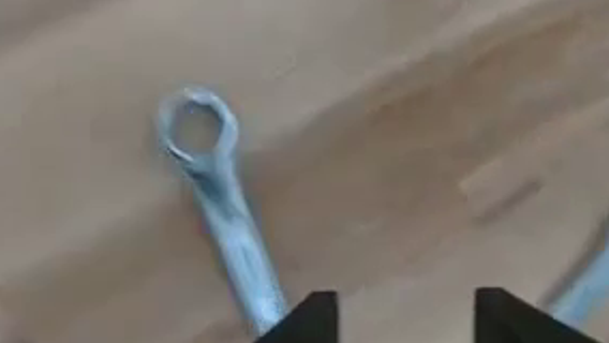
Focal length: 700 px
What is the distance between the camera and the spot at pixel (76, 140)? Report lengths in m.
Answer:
0.174 m
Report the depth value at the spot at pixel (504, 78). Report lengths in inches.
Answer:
8.4 in
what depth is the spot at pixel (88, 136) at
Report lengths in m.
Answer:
0.175 m
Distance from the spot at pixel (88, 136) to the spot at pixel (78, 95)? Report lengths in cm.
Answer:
1.0 cm
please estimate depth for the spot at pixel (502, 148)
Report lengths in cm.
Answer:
21.6 cm
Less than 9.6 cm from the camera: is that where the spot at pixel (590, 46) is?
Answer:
No
